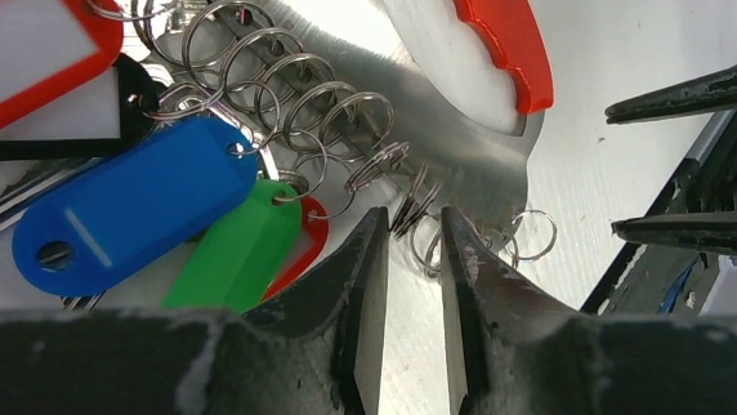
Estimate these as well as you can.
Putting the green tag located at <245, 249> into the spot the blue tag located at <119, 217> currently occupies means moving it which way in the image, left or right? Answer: left
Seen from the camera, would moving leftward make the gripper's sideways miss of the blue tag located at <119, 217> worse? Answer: no
